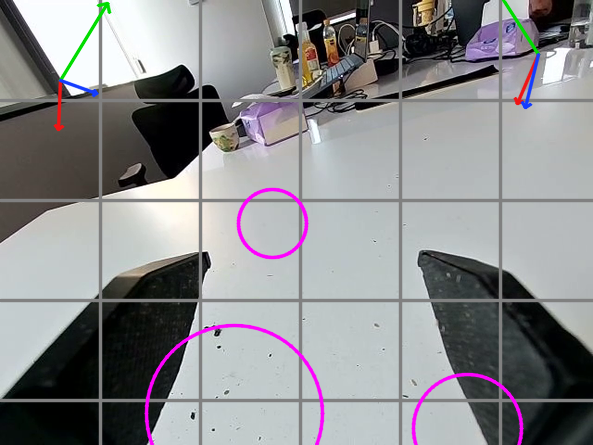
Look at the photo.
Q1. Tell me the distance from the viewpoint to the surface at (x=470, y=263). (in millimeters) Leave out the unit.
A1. 75

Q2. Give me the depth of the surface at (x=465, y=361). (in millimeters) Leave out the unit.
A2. 72

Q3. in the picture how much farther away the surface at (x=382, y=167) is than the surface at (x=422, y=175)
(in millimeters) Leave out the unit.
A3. 49

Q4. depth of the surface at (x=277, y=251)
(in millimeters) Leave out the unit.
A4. 266

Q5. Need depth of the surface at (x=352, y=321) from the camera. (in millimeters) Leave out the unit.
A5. 179

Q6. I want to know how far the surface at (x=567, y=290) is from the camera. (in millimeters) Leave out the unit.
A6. 159

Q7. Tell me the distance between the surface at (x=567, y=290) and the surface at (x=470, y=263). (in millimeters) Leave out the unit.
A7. 137

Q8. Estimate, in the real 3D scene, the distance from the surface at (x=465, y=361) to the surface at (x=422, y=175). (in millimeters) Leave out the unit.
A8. 289

